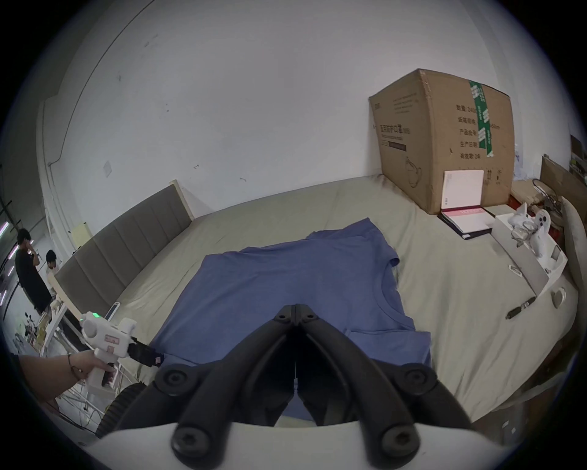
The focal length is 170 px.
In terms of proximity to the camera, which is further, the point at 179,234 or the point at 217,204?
the point at 217,204

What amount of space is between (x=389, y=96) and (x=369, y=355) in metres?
0.91

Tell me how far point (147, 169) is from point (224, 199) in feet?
2.90

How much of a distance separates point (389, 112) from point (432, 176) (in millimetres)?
404

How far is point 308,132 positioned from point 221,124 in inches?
22.76

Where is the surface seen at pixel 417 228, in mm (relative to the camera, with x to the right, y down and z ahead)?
(385, -20, 452)

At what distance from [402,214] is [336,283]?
379mm

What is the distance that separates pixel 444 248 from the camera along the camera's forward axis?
1.142 feet

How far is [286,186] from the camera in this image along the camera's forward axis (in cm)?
113.9

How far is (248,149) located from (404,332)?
3.896 feet

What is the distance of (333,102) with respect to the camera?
0.81 meters

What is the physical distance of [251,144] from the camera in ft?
3.30

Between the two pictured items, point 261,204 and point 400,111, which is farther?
point 261,204

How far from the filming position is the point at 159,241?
0.96 metres

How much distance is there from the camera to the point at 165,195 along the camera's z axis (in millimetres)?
1074

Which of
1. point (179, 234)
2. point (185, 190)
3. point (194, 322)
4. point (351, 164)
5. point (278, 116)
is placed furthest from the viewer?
point (185, 190)

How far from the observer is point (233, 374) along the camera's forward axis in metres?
0.05

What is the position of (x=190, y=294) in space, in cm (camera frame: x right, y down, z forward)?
(-33.5, 19.3, 48.0)

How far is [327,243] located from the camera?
51.8cm

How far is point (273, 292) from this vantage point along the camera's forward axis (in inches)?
16.19

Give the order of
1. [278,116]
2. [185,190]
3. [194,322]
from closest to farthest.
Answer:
[194,322] < [278,116] < [185,190]

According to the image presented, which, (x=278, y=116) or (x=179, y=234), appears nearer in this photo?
(x=278, y=116)

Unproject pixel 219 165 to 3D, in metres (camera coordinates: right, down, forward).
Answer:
(-0.528, -0.497, 1.101)
